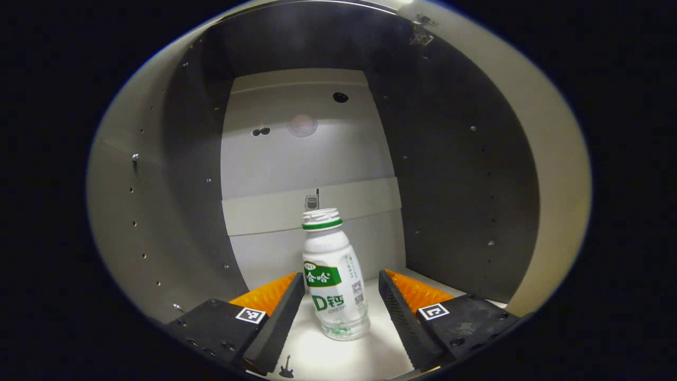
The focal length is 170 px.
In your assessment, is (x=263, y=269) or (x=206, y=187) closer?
(x=206, y=187)

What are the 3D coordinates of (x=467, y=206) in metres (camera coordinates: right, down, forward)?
(0.173, 0.021, 0.176)

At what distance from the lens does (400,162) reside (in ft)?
1.056

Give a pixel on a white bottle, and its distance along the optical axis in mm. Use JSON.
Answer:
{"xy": [334, 278], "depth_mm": 143}

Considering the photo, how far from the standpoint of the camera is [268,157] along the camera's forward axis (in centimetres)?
30.2

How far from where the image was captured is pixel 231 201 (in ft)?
0.904

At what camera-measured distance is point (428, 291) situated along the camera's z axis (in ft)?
0.281

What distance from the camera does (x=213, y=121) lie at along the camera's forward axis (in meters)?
0.233

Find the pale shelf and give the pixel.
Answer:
(338,359)

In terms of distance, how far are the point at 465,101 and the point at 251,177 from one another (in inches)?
14.56

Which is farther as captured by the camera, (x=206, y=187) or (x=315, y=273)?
(x=206, y=187)

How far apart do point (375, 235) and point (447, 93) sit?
317mm

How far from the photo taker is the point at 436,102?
185 millimetres

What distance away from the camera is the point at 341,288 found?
0.467ft

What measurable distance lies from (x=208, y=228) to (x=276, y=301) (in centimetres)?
19.2

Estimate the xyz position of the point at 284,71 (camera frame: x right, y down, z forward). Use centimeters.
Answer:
(-14.1, -36.7, 32.6)

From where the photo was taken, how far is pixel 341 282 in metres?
0.143

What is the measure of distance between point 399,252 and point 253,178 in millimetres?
354
